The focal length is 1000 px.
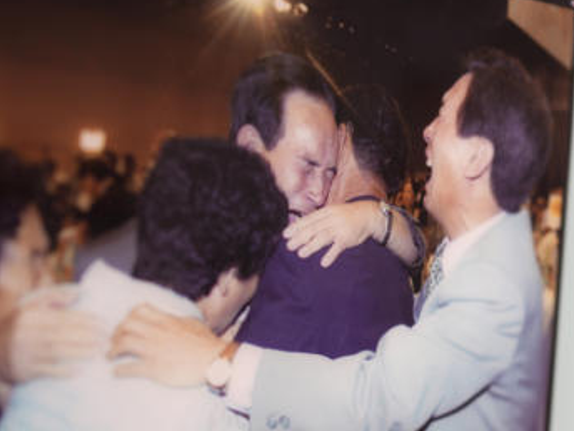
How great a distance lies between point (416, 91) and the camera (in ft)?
4.33

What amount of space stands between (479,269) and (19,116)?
2.07 ft

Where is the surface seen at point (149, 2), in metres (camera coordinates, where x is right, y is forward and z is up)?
(-0.14, 1.15, 0.22)

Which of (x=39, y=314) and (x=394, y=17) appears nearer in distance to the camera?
(x=39, y=314)

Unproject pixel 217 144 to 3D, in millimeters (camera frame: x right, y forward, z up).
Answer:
(-75, 1186, 78)

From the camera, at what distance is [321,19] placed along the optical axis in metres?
1.25

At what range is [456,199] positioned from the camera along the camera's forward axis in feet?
4.44

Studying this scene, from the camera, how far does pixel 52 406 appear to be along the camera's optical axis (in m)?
1.10

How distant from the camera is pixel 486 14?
1.38 meters

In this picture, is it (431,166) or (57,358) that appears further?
(431,166)

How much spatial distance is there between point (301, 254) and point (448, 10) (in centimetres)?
39

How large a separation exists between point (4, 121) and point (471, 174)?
606mm

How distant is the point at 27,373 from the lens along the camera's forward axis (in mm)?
1088

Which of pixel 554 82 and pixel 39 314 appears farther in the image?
pixel 554 82

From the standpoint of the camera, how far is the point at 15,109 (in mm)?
1075

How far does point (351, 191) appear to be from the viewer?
127 centimetres

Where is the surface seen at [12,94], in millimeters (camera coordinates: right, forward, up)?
(-268, 1073, 116)

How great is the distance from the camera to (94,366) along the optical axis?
44.2 inches

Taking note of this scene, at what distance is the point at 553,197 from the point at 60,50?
0.71m

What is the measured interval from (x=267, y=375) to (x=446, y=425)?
0.96 ft

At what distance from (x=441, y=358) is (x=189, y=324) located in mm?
367
